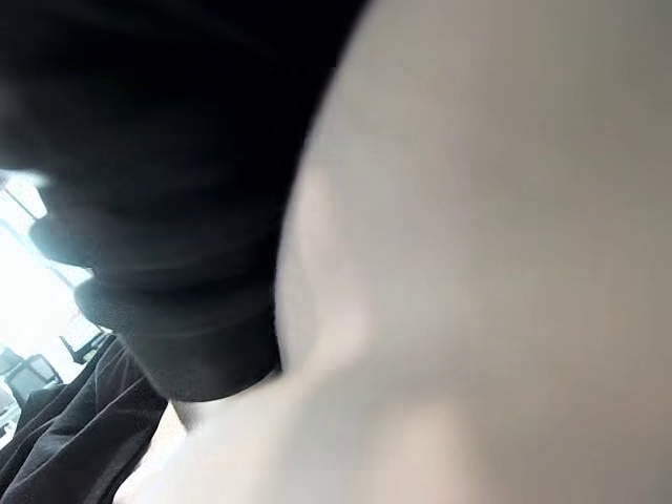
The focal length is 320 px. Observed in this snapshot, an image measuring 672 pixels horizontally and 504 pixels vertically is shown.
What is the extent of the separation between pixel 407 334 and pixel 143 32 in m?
0.06

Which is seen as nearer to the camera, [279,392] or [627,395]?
[627,395]

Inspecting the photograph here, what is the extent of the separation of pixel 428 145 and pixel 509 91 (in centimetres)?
1.5

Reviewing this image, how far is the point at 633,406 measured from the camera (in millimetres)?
47

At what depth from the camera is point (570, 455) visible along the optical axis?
4.9 cm

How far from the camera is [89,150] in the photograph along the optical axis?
0.125ft

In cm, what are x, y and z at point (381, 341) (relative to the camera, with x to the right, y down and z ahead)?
(1.1, 1.6, 6.5)

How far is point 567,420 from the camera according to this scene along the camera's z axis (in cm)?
6.6

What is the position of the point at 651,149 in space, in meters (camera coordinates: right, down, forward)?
(0.049, -0.018, 0.047)

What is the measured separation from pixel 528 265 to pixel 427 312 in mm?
19

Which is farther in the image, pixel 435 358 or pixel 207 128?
pixel 435 358

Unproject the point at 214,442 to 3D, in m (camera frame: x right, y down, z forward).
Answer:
(-0.025, 0.039, 0.071)

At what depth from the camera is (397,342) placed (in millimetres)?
64

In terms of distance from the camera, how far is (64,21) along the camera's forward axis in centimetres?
3.1

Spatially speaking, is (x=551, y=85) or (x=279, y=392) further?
(x=279, y=392)

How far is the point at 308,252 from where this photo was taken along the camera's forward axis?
60mm

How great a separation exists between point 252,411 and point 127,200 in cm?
5.0

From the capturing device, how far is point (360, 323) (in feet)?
0.21

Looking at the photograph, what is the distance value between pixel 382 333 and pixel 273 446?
1.20 inches

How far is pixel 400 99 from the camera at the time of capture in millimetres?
53
